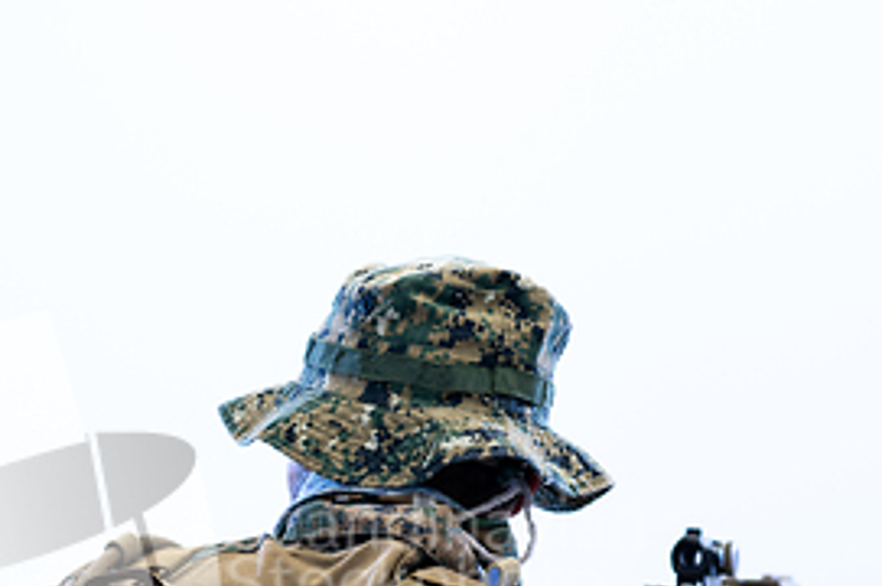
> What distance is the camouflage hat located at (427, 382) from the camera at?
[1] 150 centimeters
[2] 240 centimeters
1
